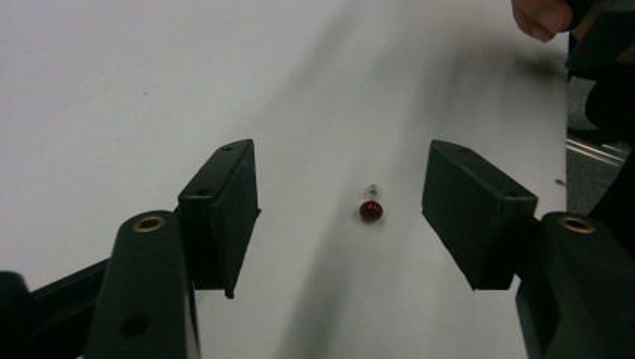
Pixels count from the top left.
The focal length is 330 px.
What depth would a depth sensor at the camera report for point x=550, y=302? I need it in millimeters. 66
I'd like the distance from the camera to point x=243, y=26. I need it in millimeters. 236
Which is the closer of the two, point x=478, y=317 or point x=144, y=17? point x=478, y=317
Depth reading at point x=348, y=62? I need it in millimeters. 224
Please give distance of point x=243, y=26 from point x=478, y=317. I need it in millimeters. 233
closest to cam between point x=457, y=244 and point x=36, y=190? point x=457, y=244
